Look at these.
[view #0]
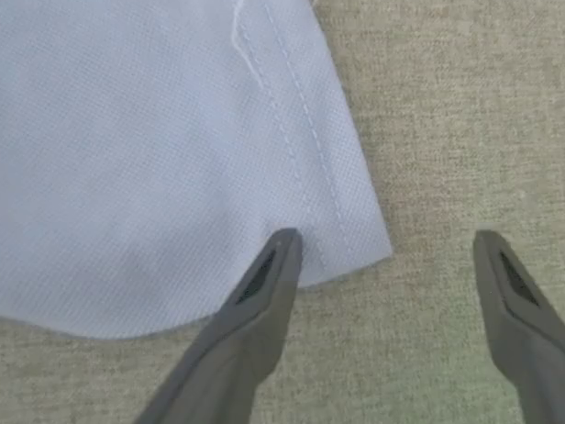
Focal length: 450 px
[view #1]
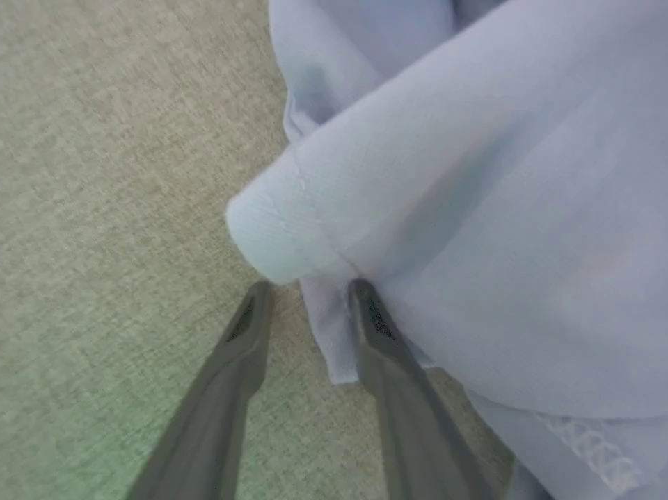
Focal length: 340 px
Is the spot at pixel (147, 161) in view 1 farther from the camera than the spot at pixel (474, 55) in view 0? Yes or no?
no
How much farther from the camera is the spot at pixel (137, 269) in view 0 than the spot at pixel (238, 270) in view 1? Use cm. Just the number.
2.2
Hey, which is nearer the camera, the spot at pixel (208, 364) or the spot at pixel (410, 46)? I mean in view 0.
spot at pixel (208, 364)
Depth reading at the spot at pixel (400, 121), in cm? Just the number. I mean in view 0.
11.3
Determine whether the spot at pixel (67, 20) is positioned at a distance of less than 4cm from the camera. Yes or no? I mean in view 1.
no
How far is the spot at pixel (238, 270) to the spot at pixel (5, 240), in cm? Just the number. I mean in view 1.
5.9
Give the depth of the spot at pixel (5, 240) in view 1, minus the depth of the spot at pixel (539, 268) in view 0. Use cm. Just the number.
-2.8
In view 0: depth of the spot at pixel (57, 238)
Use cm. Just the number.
11.1
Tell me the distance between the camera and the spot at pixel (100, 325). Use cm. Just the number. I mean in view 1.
8.2
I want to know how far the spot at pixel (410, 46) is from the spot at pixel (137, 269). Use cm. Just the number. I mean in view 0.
8.6
